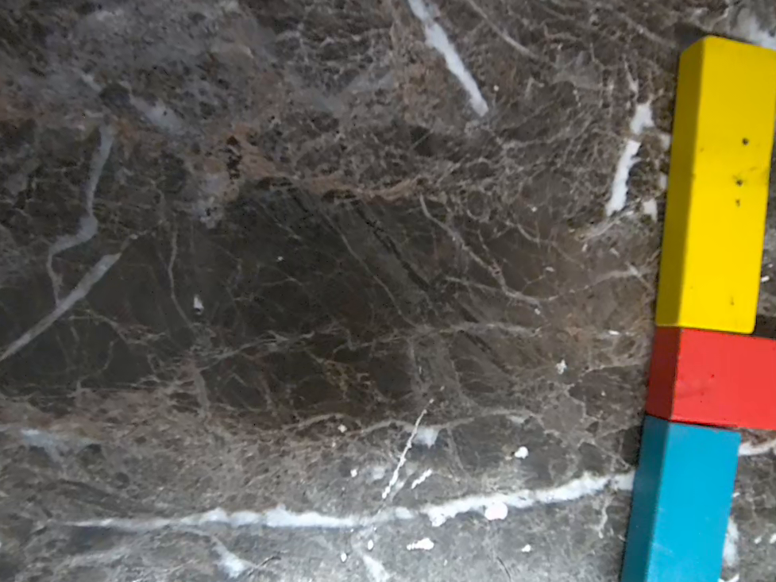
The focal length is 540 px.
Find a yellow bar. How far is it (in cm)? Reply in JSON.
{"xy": [727, 71], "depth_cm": 17.7}
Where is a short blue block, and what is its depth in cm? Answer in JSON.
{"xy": [685, 476], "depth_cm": 18.0}
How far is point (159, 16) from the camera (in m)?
0.16
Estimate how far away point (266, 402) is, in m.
0.17
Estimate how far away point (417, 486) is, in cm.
17.8
